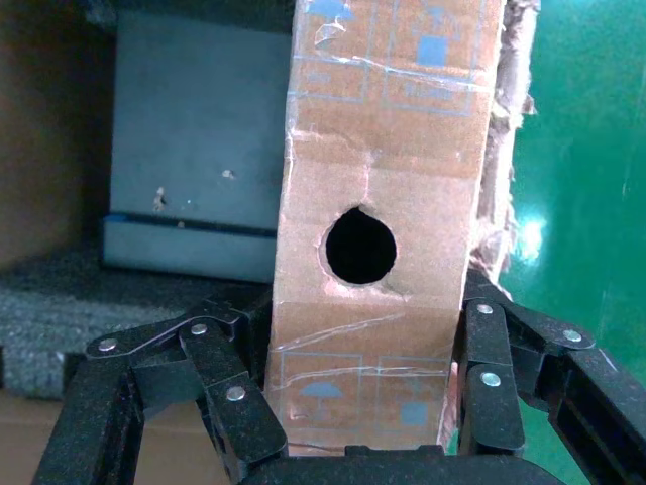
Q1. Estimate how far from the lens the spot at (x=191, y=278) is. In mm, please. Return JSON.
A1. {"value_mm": 344}

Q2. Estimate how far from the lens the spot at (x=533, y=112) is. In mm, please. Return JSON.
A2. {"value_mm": 328}

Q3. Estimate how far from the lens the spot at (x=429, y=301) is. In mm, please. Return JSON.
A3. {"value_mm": 113}

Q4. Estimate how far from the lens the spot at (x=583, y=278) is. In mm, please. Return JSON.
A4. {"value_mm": 369}

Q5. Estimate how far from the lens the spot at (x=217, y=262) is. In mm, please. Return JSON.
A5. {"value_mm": 340}

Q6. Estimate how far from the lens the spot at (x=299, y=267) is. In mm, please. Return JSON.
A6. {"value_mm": 112}

